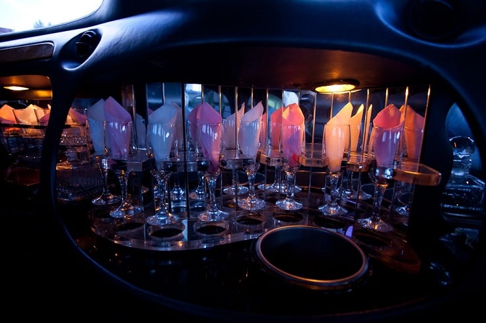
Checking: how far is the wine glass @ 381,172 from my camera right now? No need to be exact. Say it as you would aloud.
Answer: nineteen inches
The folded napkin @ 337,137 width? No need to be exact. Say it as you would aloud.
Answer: two inches
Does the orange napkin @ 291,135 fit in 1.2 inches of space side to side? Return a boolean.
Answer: false
